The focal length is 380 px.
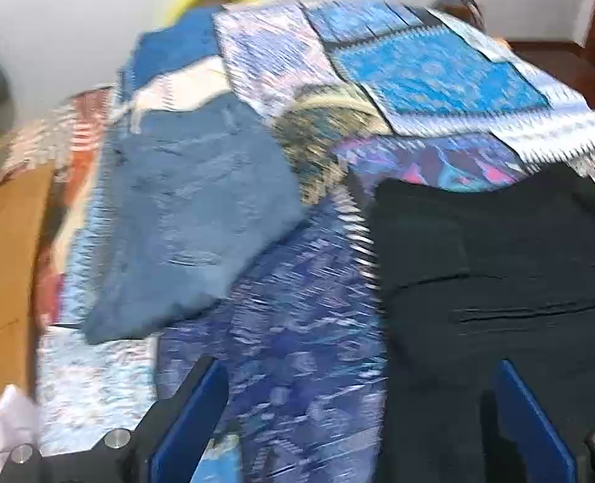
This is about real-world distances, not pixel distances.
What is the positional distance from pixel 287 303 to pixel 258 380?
0.054 metres

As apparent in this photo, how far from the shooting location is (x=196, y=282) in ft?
1.095

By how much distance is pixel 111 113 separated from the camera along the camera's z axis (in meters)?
0.587

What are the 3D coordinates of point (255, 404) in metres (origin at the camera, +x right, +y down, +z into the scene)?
(-0.027, 0.095, 0.209)

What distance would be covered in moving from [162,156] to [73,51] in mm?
1169

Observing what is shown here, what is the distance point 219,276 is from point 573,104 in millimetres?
528

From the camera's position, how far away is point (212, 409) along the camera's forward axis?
9.3cm

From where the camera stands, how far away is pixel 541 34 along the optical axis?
64.76 inches

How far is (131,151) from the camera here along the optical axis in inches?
18.35

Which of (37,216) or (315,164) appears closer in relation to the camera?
(315,164)

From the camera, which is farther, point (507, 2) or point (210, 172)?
point (507, 2)

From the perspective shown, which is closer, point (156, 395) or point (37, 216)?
point (156, 395)

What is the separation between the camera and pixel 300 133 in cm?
40.3

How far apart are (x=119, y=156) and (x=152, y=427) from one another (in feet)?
1.652

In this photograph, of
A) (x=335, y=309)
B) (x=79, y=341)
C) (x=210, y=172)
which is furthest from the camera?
(x=210, y=172)

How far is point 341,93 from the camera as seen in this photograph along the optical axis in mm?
427

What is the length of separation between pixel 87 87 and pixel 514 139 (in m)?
1.503

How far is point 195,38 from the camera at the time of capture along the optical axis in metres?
0.589

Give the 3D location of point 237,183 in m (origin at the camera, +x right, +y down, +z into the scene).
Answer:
(-0.064, -0.061, 0.396)

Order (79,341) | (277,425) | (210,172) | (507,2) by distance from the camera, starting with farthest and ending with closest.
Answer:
(507,2) > (210,172) > (79,341) > (277,425)

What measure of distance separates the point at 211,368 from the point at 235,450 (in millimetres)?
132

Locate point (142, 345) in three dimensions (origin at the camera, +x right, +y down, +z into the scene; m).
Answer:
(-0.135, 0.086, 0.297)

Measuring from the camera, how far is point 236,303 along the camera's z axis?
27.7 cm
